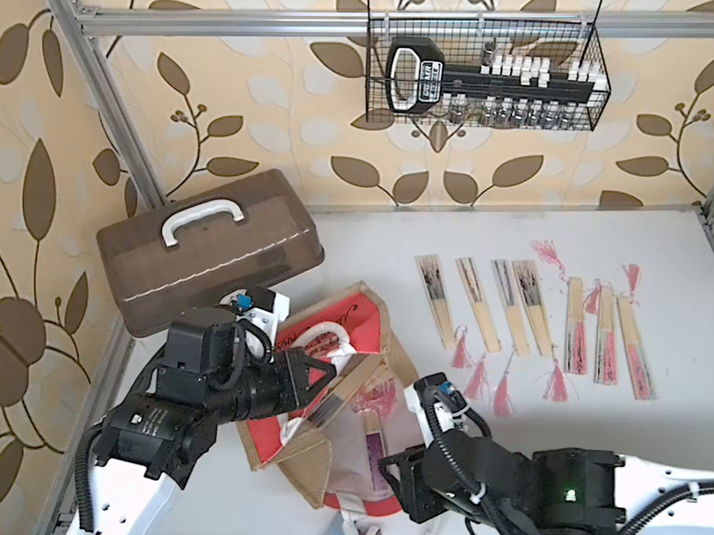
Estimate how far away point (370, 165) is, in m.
1.179
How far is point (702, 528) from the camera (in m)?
0.451
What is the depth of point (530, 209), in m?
1.227
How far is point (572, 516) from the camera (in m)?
0.488
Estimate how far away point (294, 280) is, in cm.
94.7
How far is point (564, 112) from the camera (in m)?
0.885
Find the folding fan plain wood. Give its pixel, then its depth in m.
(477, 385), 0.967 m
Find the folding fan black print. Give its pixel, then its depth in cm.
(429, 264), 112.2 cm
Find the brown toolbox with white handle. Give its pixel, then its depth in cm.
(182, 254), 89.5 cm
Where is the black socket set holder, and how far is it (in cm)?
(570, 97), 85.6 cm
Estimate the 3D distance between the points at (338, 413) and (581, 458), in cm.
45.8
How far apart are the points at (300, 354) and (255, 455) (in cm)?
14.7
